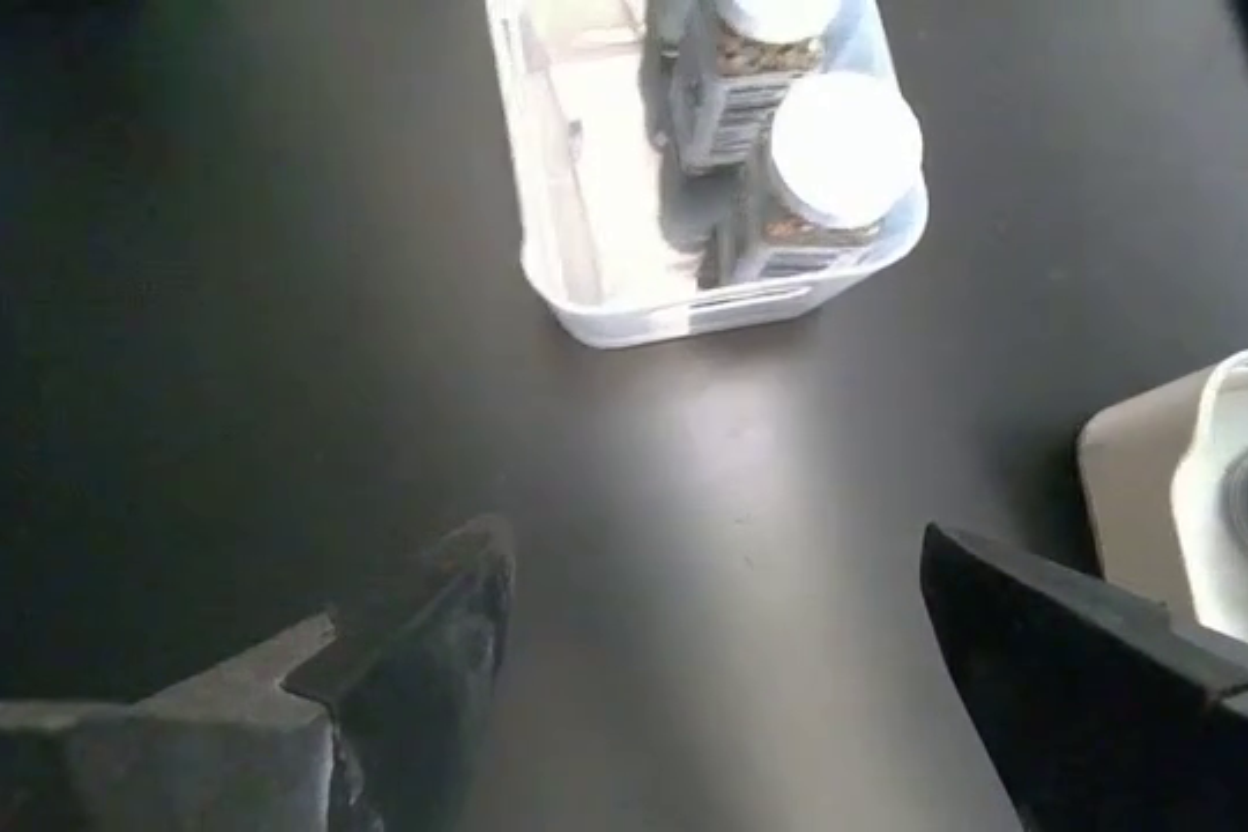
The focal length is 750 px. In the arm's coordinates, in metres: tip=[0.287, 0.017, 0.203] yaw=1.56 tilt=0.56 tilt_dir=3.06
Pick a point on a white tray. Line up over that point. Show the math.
White tray: pixel (620, 218)
Where the gripper would land: (648, 563)
Gap right in the picture ≈ -0.015 m
Gap up in the picture ≈ 0.151 m
Picture right, in the arm's axes = (cos(yaw), sin(yaw)) = (cos(1.56), sin(1.56)) = (0.011, 1.000)
Picture up, in the arm's axes = (-sin(yaw), cos(yaw)) = (-1.000, 0.011)
Move = gap right × picture right + gap up × picture up = -0.015 × (0.011, 1.000) + 0.151 × (-1.000, 0.011) = (-0.151, -0.013) m
Target = tip + move = (0.287, 0.017) + (-0.151, -0.013) = (0.136, 0.004) m
Length of the move = √((-0.151)² + (-0.013)²) = 0.152 m
Already lined up (within 0.02 m)? 0.152 ≥ 0.02, so no
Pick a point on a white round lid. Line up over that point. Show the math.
White round lid: pixel (844, 125)
Where the gripper would land: (648, 563)
Gap right in the picture ≈ 0.052 m
Gap up in the picture ≈ 0.128 m
Picture right, in the arm's axes = (cos(yaw), sin(yaw)) = (cos(1.56), sin(1.56)) = (0.011, 1.000)
Picture up, in the arm's axes = (-sin(yaw), cos(yaw)) = (-1.000, 0.011)
Move = gap right × picture right + gap up × picture up = 0.052 × (0.011, 1.000) + 0.128 × (-1.000, 0.011) = (-0.127, 0.053) m
Target = tip + move = (0.287, 0.017) + (-0.127, 0.053) = (0.160, 0.070) m
Length of the move = √((-0.127)² + 0.053²) = 0.138 m
Already lined up (within 0.02 m)? 0.138 ≥ 0.02, so no
